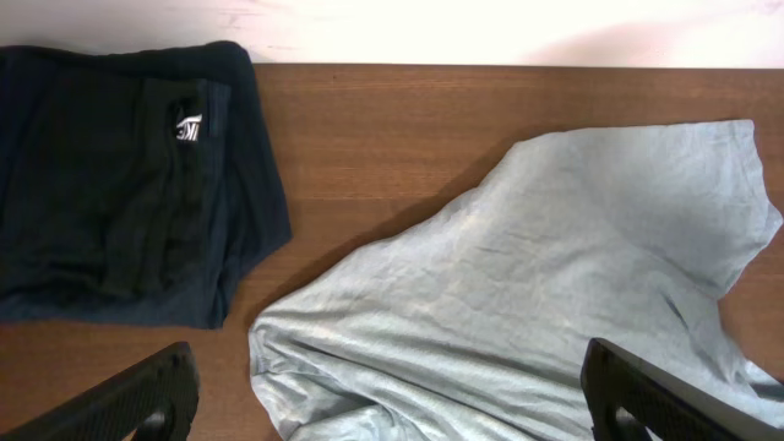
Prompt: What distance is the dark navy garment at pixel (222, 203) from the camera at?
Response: About 36 centimeters

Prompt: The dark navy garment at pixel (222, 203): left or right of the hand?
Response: Left

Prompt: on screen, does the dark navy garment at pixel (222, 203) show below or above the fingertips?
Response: Above

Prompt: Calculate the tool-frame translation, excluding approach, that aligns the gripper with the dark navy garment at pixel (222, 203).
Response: Left by 15 centimeters / down by 7 centimeters

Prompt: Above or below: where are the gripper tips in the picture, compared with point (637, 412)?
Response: Above

